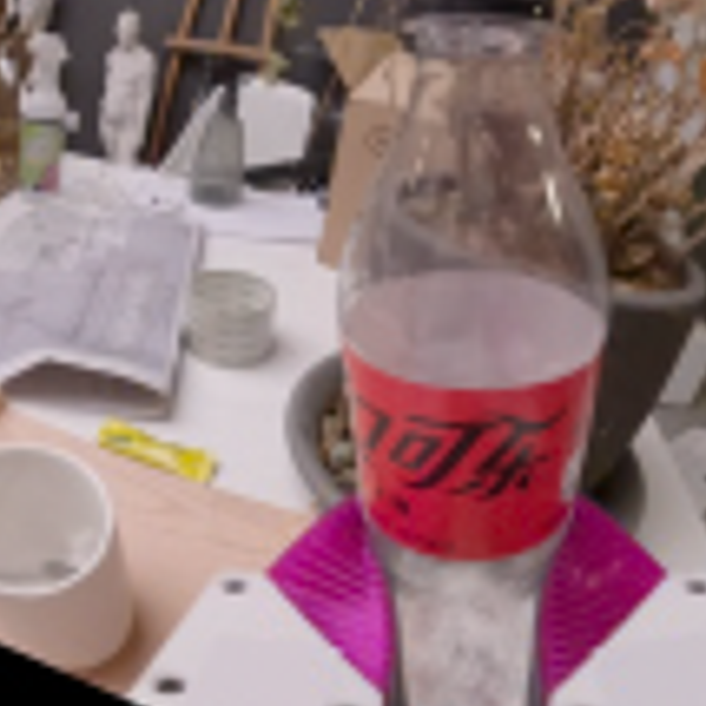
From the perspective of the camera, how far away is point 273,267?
687mm

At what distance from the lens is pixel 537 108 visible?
80 millimetres

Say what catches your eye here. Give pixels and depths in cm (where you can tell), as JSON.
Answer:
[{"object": "clear plastic bottle", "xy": [471, 326]}, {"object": "saucer", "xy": [603, 471]}, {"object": "small cup", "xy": [234, 320], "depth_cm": 47.0}]

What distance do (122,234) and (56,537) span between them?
451 mm

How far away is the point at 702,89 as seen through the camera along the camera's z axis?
241 millimetres

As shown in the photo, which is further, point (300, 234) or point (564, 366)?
point (300, 234)

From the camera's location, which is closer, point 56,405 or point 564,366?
point 564,366

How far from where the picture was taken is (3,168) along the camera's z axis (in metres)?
0.686

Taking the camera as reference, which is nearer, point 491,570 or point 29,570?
point 491,570

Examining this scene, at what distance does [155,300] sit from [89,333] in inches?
3.29

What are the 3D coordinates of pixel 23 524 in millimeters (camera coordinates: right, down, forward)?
(-184, 98, 262)

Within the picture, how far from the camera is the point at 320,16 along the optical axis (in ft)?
6.654

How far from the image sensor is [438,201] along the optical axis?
82 mm

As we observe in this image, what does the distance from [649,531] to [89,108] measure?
105.09 inches

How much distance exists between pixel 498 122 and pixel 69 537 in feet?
1.009

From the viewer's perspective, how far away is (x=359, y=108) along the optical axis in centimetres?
61.0

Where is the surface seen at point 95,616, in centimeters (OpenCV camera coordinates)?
(-11.8, 11.7, 21.2)

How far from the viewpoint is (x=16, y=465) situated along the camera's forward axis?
0.811ft
